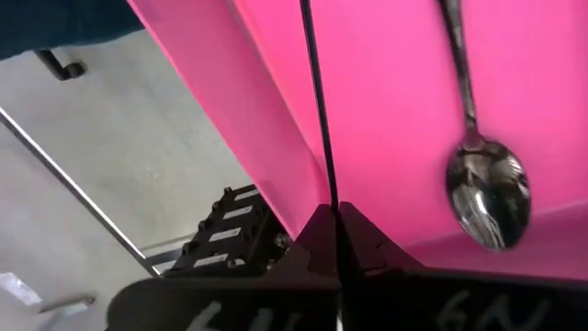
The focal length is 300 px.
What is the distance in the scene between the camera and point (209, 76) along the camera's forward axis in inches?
5.36

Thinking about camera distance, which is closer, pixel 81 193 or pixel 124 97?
pixel 124 97

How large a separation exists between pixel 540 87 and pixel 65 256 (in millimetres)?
2135

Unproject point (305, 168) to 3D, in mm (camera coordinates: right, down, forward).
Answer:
(5, 1, 190)

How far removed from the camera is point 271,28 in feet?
0.55

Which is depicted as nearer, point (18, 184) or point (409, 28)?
point (409, 28)

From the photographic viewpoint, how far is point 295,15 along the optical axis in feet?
0.52

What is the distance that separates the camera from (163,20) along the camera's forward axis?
12.0cm

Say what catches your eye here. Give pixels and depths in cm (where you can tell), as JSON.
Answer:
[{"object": "silver spoon", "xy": [486, 192], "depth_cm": 17.6}, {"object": "thin dark handle", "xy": [320, 109]}]

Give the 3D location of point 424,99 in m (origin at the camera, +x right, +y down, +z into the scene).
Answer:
(0.073, -0.039, 0.171)

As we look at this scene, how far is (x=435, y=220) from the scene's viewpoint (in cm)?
21.1

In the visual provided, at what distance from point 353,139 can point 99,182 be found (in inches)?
59.01

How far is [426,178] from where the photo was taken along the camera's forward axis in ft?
0.64

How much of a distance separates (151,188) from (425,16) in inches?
54.13

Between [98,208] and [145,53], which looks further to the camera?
[98,208]

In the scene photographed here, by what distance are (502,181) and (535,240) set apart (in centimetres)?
4.7

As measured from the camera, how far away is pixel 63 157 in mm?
1319

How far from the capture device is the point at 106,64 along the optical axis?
1044 mm
